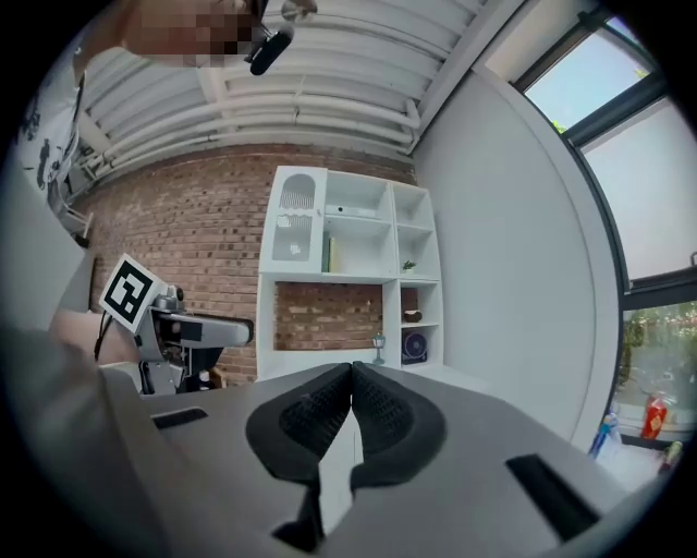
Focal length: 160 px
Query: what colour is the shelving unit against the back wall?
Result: the shelving unit is white.
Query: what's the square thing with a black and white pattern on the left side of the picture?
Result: it's a printed fiducial marker tag, like an aruco marker.
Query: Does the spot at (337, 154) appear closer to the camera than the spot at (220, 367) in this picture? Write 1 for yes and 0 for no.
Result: 0
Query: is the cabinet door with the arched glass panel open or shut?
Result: shut
